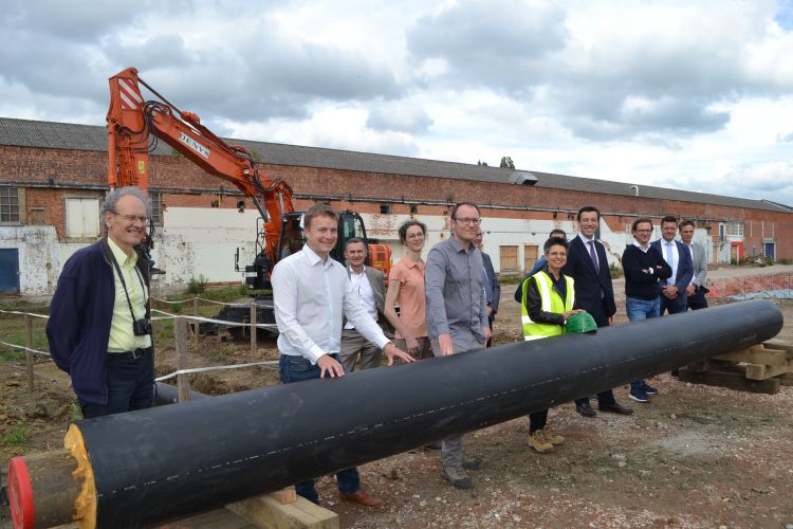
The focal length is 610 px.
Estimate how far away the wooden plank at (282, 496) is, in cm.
267.6
